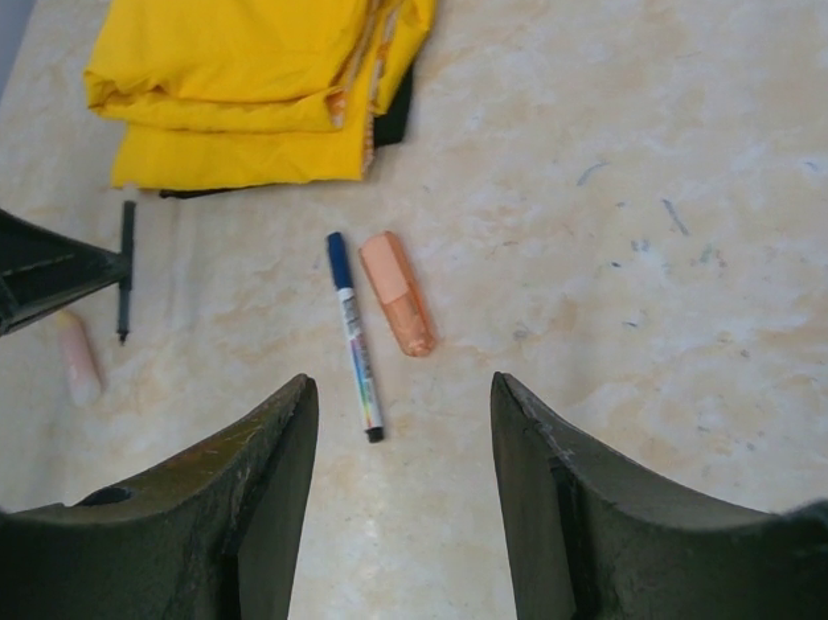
Prompt: Which gripper side, left or right, should face away from the blue cap at column 335, row 242 for a sideways push, as the camera sees it?
Response: Right.

Prompt: Right or left: which direction should I push the yellow cloth at column 245, row 74 to close its gap with the photo's centre line?
Response: Right.

